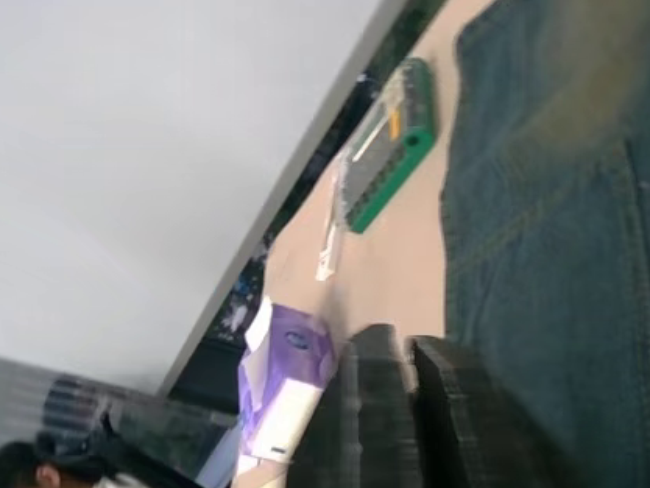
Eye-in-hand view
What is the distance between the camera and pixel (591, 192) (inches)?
about 12.3 inches
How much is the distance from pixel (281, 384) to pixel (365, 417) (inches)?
about 18.4 inches
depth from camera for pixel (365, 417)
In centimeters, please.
about 6.9 centimeters
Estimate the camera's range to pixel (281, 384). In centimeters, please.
about 52.3 centimeters
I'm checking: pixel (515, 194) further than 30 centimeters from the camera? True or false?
true
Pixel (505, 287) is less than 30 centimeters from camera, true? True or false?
false
